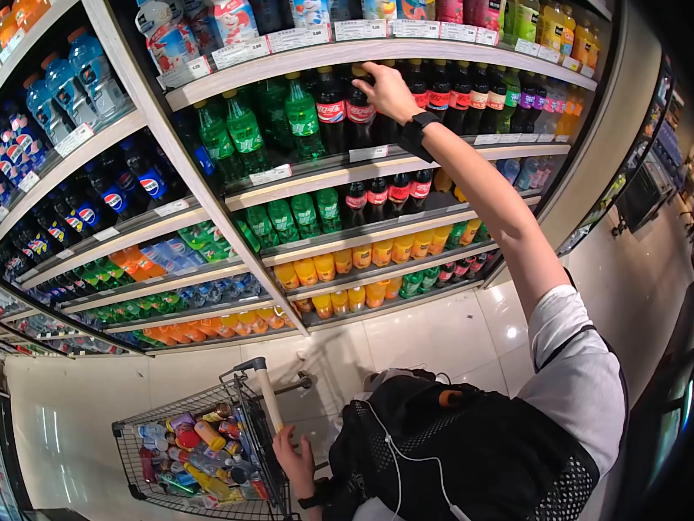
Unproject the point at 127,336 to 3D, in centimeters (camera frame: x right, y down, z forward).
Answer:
(-131.2, 48.3, 116.0)

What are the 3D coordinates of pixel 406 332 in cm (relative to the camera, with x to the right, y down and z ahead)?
(35.7, 42.5, 152.0)

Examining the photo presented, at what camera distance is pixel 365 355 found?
4.689 feet

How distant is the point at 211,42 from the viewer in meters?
0.348

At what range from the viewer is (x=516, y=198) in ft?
0.944

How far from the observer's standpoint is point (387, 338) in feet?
4.940

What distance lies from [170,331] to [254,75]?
4.360ft

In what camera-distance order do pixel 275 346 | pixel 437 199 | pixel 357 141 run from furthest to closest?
1. pixel 275 346
2. pixel 437 199
3. pixel 357 141

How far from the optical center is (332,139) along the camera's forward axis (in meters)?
0.551

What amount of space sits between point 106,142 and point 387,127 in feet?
1.939

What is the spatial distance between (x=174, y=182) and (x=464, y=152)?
0.655 meters

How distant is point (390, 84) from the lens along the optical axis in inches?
13.89

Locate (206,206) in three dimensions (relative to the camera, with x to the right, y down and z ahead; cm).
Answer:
(-28.6, -11.1, 48.6)

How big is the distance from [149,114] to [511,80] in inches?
31.05

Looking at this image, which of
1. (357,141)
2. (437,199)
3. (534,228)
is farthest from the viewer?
(437,199)

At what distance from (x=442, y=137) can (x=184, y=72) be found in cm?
41.9

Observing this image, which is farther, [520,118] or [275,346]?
[275,346]

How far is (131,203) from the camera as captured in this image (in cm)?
52.4

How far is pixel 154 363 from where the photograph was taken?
1321 mm

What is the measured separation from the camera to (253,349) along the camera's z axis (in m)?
1.429

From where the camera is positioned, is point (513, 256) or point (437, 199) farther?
point (437, 199)

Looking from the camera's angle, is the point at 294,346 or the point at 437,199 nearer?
the point at 437,199

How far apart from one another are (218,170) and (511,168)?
0.916 meters
